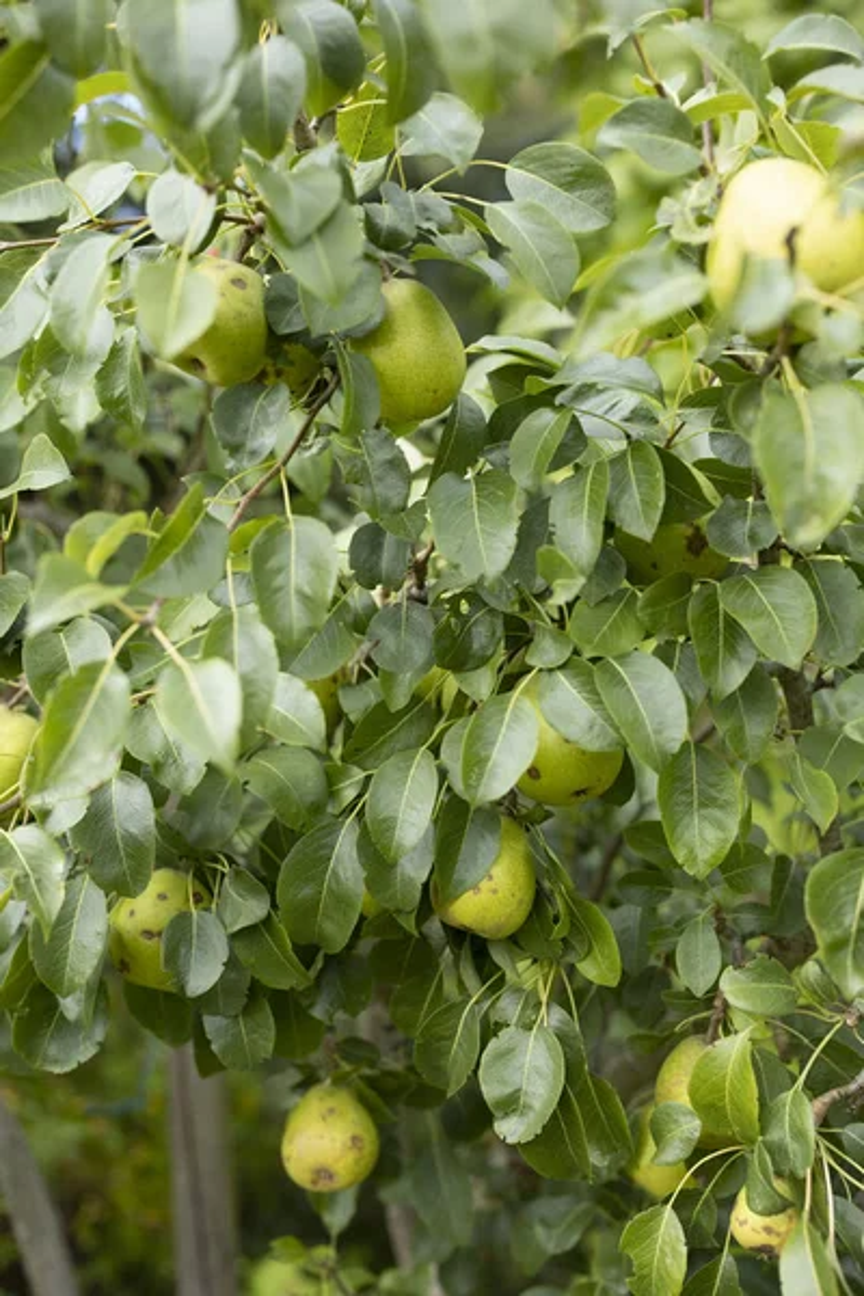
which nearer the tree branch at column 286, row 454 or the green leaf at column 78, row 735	The green leaf
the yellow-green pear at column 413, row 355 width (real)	5.7 centimetres
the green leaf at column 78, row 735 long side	6.8 centimetres
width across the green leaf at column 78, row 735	3.6 centimetres
